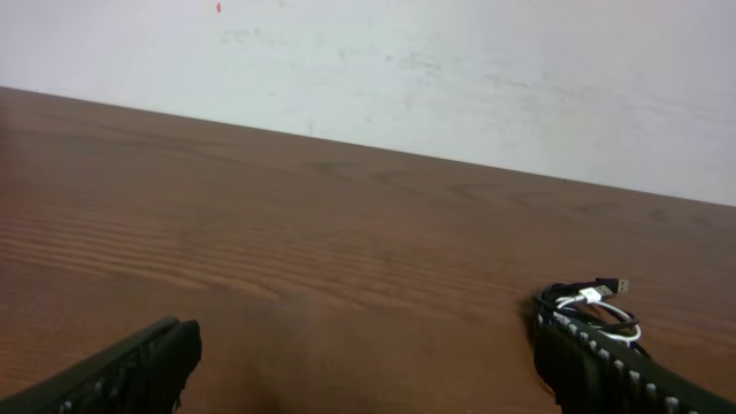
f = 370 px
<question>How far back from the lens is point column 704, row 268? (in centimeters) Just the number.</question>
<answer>47.5</answer>
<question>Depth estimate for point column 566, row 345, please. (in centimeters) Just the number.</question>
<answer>8.9</answer>
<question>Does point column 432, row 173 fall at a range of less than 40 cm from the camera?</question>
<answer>No.</answer>
